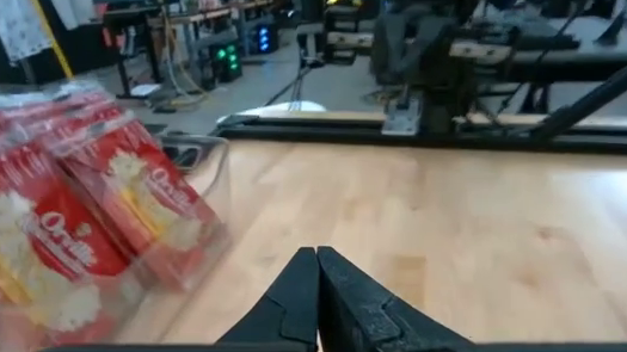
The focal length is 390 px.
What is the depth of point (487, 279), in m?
0.337
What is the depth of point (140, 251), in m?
0.342
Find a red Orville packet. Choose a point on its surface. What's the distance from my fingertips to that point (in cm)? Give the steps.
Where the fingertips would meet: at (317, 270), depth: about 11.0 cm
Red Orville packet: at (115, 161), depth: about 35.3 cm
Ahead = object depth - fingertip depth = 35.3 - 11.0 = 24.3 cm
Right of the fingertips: about -16.2 cm
Down from the fingertips: about -5.7 cm
Distance = sqrt(ahead^2 + right^2 + down^2) = sqrt(24.3^2 + (-16.2)^2 + (-5.7)^2) = 29.8 cm
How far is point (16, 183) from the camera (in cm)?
27.9
